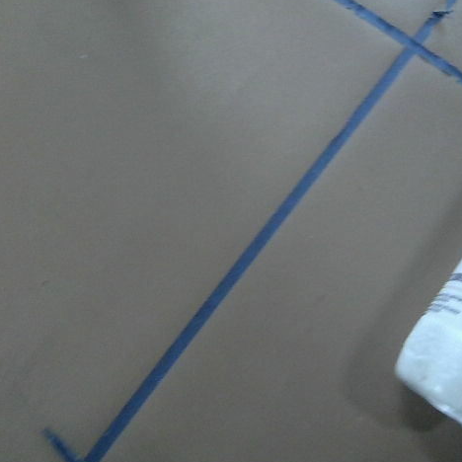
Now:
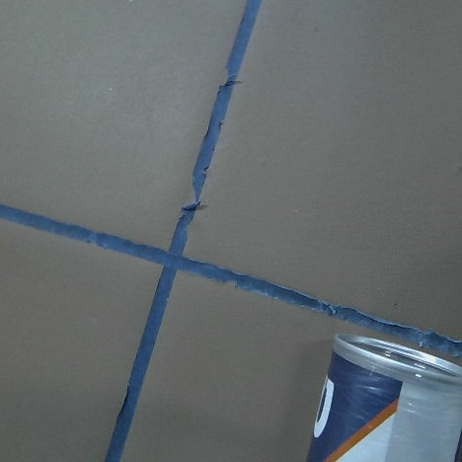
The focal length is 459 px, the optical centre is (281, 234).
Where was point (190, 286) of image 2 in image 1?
[421, 68]
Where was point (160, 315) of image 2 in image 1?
[391, 80]
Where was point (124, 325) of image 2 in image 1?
[359, 77]
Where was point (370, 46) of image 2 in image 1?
out of view
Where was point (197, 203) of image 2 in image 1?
[446, 12]
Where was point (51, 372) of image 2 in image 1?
[285, 91]
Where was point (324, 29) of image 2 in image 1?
out of view
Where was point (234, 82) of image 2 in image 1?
out of view
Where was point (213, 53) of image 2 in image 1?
out of view
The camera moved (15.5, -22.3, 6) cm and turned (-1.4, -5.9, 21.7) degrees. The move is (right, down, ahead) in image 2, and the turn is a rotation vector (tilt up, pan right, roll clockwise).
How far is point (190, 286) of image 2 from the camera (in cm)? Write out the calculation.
Match in image 1: (421, 68)
Lens distortion: small
Corrected for the turn = (421, 68) rotated by (1.4, 5.9, -21.7) degrees = (397, -1)
Disparity in y = -1 - 286 = -287 px
Pixels from centre = -1 - 234 = -235 px
Depth = (focal length * move down - pixels from centre * move ahead) / disparity = (459 * (-22.3) - (-235) * 6) / (-287) = (-10235.7 - (-1410)) / (-287) = -8825.7 / (-287) = 30.8 cm
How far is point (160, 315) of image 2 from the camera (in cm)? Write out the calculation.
Match in image 1: (391, 80)
Lens distortion: small
Corrected for the turn = (391, 80) rotated by (1.4, 5.9, -21.7) degrees = (373, 24)
Disparity in y = 24 - 315 = -291 px
Pixels from centre = 24 - 234 = -210 px
Depth = (focal length * move down - pixels from centre * move ahead) / disparity = (459 * (-22.3) - (-210) * 6) / (-291) = (-10235.7 - (-1260)) / (-291) = -8975.7 / (-291) = 30.8 cm
